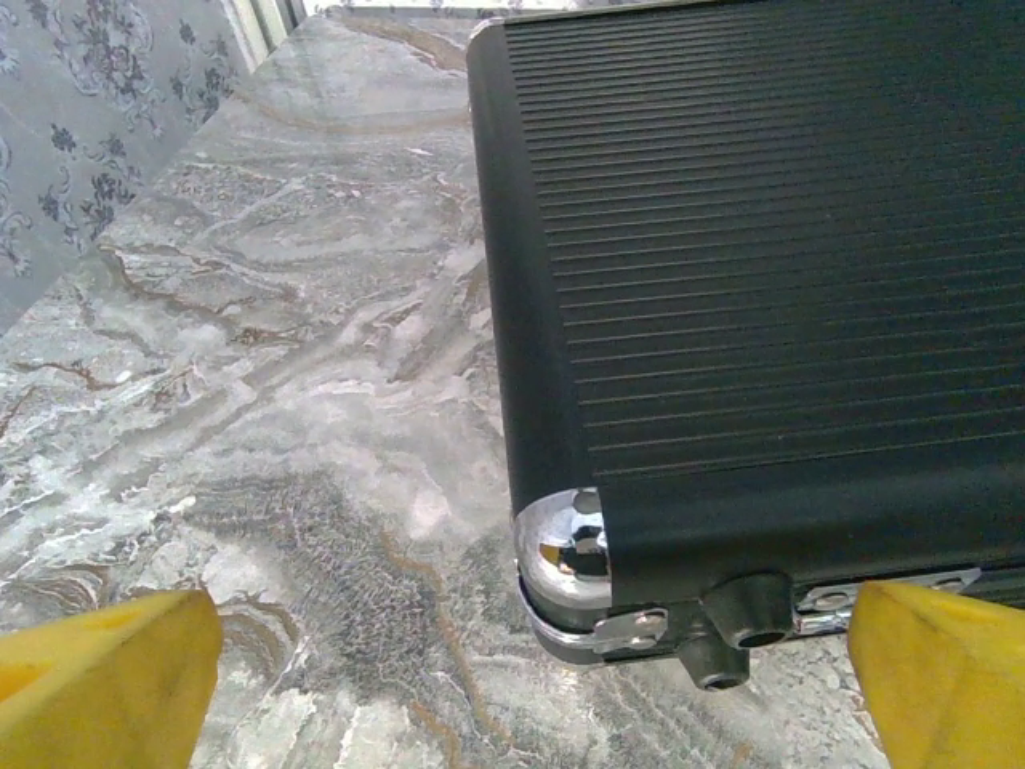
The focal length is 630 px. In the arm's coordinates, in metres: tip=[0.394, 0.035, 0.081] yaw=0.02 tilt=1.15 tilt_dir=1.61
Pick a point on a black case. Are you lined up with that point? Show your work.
Black case: pixel (753, 207)
Spot straight below the gripper: (541, 723)
Error right in the picture ≈ 0.054 m
Error up in the picture ≈ 0.094 m
Picture right, in the arm's axes = (cos(yaw), sin(yaw)) = (cos(0.02), sin(0.02)) = (1.000, 0.020)
Picture up, in the arm's axes = (-sin(yaw), cos(yaw)) = (-0.020, 1.000)
Move = error right × picture right + error up × picture up = 0.054 × (1.000, 0.020) + 0.094 × (-0.020, 1.000) = (0.052, 0.095) m
Target = tip + move = (0.394, 0.035) + (0.052, 0.095) = (0.446, 0.130) m
Distance to move = √(0.052² + 0.095²) = 0.108 m
Lined up (within 0.02 m)? 0.108 ≥ 0.02, so no
